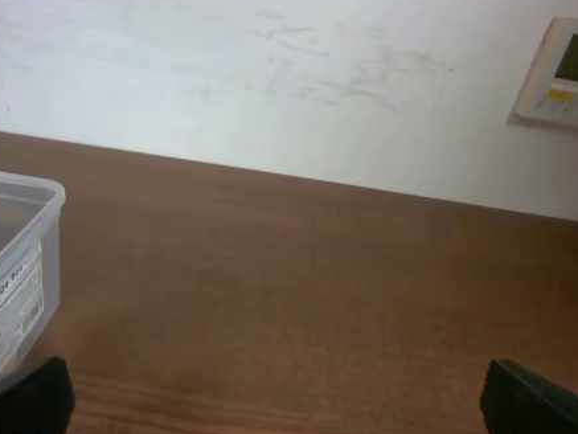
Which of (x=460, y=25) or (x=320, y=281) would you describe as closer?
(x=320, y=281)

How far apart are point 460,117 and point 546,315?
11.28 inches

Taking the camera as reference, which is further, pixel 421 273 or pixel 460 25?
pixel 460 25

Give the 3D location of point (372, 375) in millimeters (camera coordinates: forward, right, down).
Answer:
(327, 63, 120)

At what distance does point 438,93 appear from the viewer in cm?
58.2

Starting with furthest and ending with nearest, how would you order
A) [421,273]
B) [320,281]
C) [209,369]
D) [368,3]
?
[368,3]
[421,273]
[320,281]
[209,369]

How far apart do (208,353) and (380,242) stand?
0.26 m

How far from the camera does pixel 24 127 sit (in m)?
0.59

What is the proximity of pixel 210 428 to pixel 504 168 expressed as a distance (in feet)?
1.83

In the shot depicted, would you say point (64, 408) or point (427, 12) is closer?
point (64, 408)

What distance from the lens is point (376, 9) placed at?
533 millimetres

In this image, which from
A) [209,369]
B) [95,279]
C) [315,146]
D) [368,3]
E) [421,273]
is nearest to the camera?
[209,369]

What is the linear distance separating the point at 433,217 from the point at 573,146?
0.758 ft

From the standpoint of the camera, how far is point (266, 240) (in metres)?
0.47

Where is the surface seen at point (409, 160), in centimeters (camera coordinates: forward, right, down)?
(62.6, 17.3, -8.1)

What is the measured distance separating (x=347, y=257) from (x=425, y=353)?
13.9cm

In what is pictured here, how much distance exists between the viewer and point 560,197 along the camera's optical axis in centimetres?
66.0

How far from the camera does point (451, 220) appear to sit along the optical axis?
0.60 metres

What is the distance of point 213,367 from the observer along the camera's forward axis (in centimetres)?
30.5

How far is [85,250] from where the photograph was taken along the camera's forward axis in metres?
0.39

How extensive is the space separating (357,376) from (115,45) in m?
0.49

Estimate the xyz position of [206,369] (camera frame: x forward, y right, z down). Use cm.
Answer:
(30.3, -5.9, 10.9)

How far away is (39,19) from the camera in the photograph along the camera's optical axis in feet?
1.73
